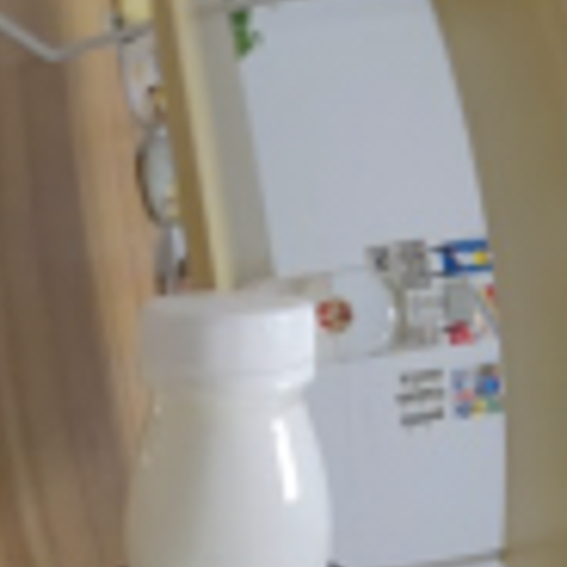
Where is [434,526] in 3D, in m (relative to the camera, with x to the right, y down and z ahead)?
(0.658, 1.001, 2.033)

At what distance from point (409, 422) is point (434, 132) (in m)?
1.130

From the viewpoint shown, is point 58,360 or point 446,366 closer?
point 58,360

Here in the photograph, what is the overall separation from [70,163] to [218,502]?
0.408m

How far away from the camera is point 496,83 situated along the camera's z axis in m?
0.288

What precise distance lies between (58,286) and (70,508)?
167 mm

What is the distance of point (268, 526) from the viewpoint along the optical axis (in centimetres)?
9.3

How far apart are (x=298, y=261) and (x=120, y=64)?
1.498 metres

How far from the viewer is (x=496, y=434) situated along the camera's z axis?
2.005m

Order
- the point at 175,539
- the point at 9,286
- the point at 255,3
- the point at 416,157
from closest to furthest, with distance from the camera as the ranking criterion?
the point at 175,539 → the point at 9,286 → the point at 255,3 → the point at 416,157

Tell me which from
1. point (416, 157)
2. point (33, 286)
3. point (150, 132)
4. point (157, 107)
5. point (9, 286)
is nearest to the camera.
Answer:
point (9, 286)

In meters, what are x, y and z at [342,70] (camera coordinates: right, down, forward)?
(0.248, -0.842, 2.018)

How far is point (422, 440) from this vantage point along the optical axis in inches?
79.95

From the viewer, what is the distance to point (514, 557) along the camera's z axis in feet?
1.132

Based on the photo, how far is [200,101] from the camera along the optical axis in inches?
8.45

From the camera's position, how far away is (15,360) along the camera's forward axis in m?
0.308

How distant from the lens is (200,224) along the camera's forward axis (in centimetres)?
19.6

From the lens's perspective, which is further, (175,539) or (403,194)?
(403,194)

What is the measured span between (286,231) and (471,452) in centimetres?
115.7

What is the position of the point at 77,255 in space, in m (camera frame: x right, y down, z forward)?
(-0.169, -0.024, 0.421)

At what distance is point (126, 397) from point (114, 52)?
1.300 ft

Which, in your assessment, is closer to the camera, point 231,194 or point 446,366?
point 231,194

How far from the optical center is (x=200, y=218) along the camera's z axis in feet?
0.643
